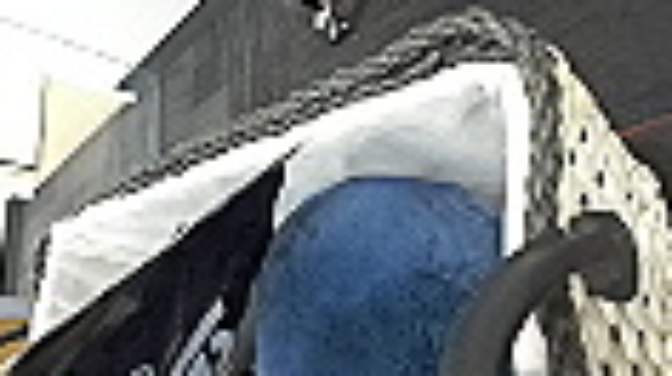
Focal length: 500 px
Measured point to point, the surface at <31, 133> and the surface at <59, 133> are 0.221 meters apart.
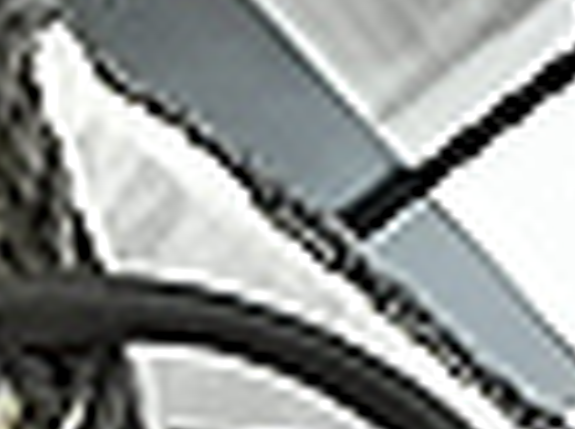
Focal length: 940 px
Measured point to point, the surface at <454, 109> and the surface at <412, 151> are 0.055 meters apart.
